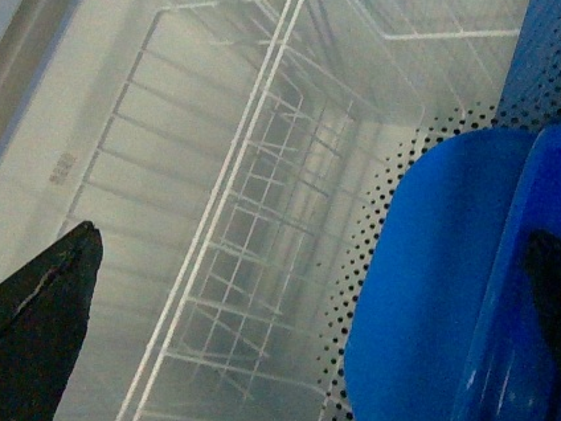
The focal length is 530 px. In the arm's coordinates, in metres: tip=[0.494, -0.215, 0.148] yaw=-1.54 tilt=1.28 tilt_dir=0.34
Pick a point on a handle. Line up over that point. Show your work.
Handle: at (435, 286)
Spot straight below the gripper: (391, 284)
Error right in the image ≈ 0.011 m
Error up in the image ≈ -0.003 m
Image right, in the arm's axes = (cos(yaw), sin(yaw)) = (cos(-1.54), sin(-1.54)) = (0.031, -1.000)
Image up, in the arm's axes = (-sin(yaw), cos(yaw)) = (1.000, 0.031)
Move = error right × image right + error up × image up = 0.011 × (0.031, -1.000) + (-0.003) × (1.000, 0.031) = (-0.003, -0.011) m
Target = tip + move = (0.494, -0.215) + (-0.003, -0.011) = (0.491, -0.226) m
Length of the move = √((-0.003)² + (-0.011)²) = 0.011 m
Lined up already (within 0.02 m)? 0.011 < 0.02, so yes
